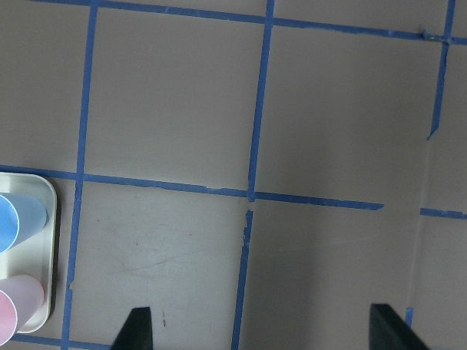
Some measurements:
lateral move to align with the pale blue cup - Left: 265 mm.
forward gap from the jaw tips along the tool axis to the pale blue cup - 268 mm.
